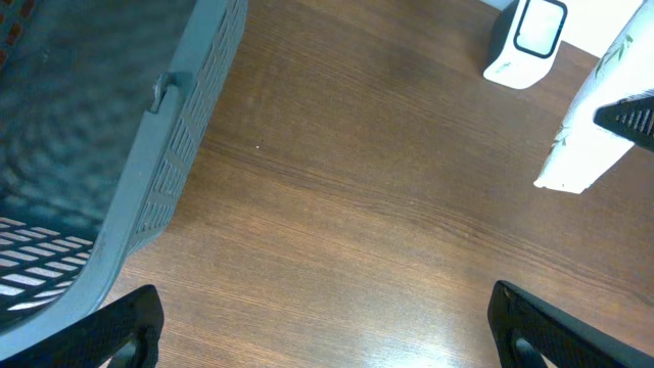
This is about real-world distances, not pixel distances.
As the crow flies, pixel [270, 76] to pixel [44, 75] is 11 inches.
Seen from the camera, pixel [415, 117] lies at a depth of 21 inches.
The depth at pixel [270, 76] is 20 inches.
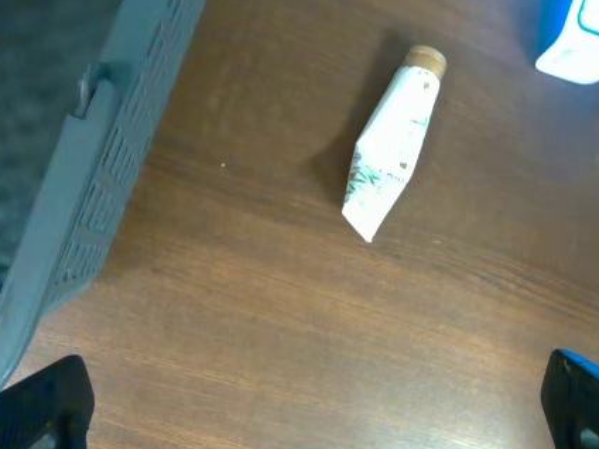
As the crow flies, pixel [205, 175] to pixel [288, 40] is 7 inches.
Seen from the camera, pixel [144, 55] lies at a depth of 8 inches.
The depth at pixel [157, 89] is 14 inches.
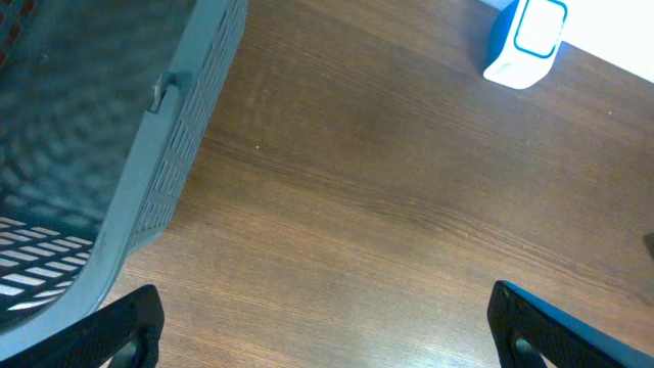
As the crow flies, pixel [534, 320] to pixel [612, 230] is 27 inches.
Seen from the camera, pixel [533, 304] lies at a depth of 3 inches.
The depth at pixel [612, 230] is 23 inches.
